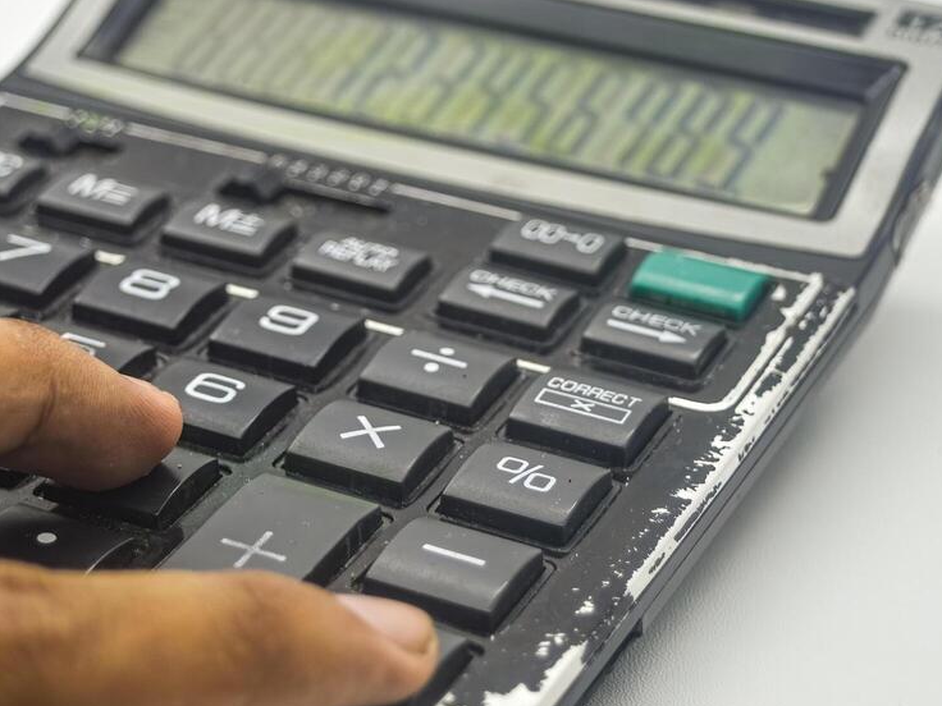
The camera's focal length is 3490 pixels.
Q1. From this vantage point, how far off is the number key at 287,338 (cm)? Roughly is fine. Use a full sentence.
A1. Along the camera's viewing axis, the number key at 287,338 is 46 cm out.

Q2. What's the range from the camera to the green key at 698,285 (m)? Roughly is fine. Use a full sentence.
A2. The range from the camera to the green key at 698,285 is 0.47 m.

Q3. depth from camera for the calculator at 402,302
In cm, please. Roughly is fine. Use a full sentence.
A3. Seen from the camera, the calculator at 402,302 lies at a depth of 47 cm.

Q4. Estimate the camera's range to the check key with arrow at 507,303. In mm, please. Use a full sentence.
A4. The distance from the camera to the check key with arrow at 507,303 is 464 mm.

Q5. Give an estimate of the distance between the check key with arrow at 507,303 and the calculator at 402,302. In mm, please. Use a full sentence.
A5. The calculator at 402,302 lies at a distance from the check key with arrow at 507,303 of about 16 mm.

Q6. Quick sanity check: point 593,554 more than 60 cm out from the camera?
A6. no

